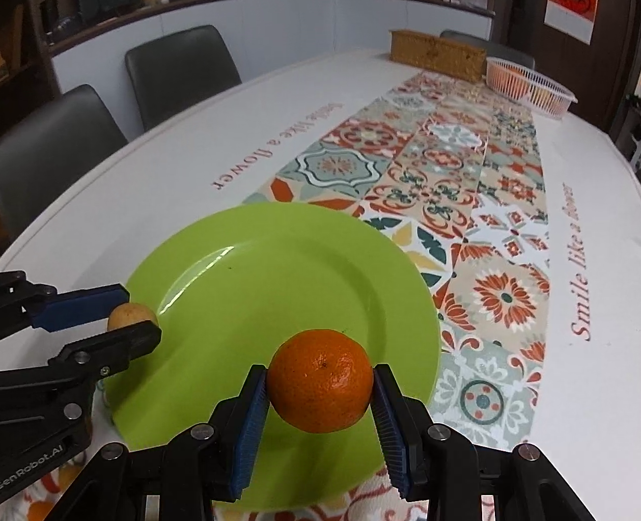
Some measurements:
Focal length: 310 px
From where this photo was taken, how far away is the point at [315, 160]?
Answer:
It's about 342 millimetres away.
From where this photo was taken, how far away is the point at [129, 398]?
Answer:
It's about 149 millimetres away.
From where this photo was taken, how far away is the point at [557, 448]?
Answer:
It's about 134 millimetres away.
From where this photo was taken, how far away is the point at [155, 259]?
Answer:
It's about 217 millimetres away.
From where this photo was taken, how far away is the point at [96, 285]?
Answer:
It's about 229 millimetres away.
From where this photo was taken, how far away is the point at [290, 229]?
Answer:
It's about 241 millimetres away.
